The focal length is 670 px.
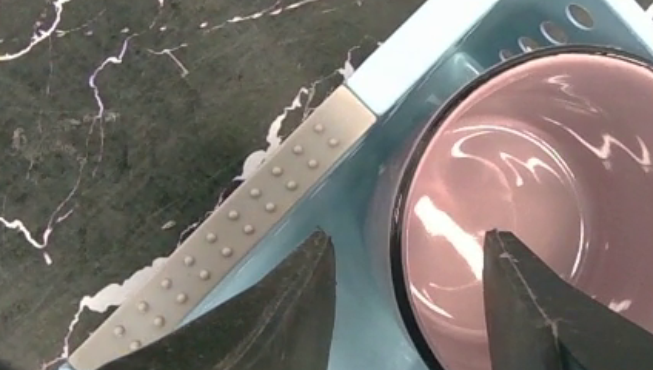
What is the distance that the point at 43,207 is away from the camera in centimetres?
22.1

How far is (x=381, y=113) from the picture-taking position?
145 millimetres

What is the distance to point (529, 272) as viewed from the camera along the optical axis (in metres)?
0.110

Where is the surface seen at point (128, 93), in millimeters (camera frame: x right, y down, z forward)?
(-62, -30, 223)

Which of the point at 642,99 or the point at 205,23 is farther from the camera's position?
the point at 205,23

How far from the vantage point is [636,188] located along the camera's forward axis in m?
0.181

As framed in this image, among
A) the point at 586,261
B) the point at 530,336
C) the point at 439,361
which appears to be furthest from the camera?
the point at 586,261

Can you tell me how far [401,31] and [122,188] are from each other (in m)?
0.116

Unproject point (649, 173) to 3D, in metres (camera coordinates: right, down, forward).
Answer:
(0.088, -0.003, 0.173)

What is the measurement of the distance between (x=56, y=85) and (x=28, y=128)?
0.052 ft

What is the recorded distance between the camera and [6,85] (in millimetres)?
220

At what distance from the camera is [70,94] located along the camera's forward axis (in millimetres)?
222

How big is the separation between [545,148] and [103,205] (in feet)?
0.472

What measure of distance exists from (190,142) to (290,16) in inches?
2.11

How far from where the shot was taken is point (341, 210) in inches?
8.83

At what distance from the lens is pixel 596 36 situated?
165 mm

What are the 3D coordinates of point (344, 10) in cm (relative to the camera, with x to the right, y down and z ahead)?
(0.7, -6.0, 22.9)

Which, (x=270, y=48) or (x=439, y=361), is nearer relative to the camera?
(x=439, y=361)

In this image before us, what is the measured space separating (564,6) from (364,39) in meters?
0.081

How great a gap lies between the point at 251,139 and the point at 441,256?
74mm

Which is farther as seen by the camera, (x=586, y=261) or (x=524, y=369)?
(x=586, y=261)

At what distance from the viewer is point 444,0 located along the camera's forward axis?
14.7 centimetres

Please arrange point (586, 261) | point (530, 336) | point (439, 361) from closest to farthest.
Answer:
point (530, 336)
point (439, 361)
point (586, 261)
